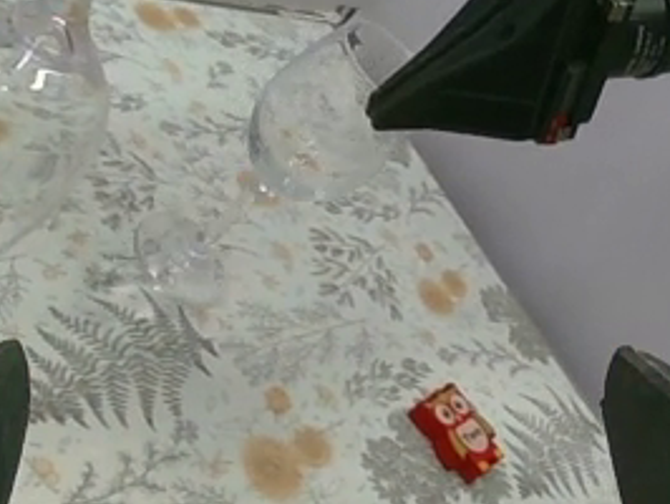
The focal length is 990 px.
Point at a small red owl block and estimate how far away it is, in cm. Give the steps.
Position in the image: (464, 442)
Edges: (430, 397), (486, 472)
Apparent size = √((486 − 430)² + (472 − 397)²) = 94 px
Real size ≈ 6.8 cm
Depth = focal length × real size / apparent size = 990 × 6.8 / 94 = 71.6 cm
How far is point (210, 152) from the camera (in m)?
0.81
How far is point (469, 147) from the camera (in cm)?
103.6
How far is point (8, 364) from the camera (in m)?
0.14
